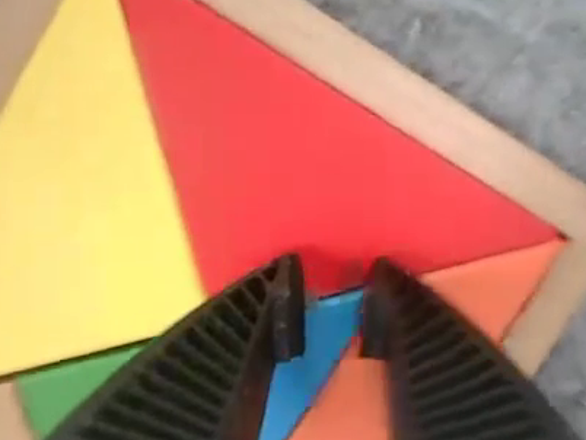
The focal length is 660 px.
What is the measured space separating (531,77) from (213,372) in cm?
8.2

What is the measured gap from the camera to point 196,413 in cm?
9.3

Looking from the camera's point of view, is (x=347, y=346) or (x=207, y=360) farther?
(x=347, y=346)

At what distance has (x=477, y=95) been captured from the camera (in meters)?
0.126

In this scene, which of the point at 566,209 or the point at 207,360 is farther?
the point at 566,209

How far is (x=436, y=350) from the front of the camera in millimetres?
101

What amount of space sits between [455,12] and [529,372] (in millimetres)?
74

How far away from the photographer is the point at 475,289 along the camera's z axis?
0.417 feet

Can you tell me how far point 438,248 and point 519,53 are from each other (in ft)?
0.137

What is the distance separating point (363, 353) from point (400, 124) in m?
0.044

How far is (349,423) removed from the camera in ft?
0.434

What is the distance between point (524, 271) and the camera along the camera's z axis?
12.6 cm

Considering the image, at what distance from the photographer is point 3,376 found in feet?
0.425

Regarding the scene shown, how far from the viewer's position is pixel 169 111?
11.9 cm

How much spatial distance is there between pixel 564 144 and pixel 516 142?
0.051 ft

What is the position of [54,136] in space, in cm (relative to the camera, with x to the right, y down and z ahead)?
(-4.2, -1.5, 12.1)

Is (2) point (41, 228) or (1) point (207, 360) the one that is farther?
(2) point (41, 228)

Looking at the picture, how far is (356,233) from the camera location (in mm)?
124

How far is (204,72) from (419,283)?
54 millimetres

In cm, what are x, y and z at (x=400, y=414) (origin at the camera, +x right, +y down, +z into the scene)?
(1.5, 2.7, 9.2)

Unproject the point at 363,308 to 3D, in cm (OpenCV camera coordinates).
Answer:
(1.3, 1.7, 12.5)
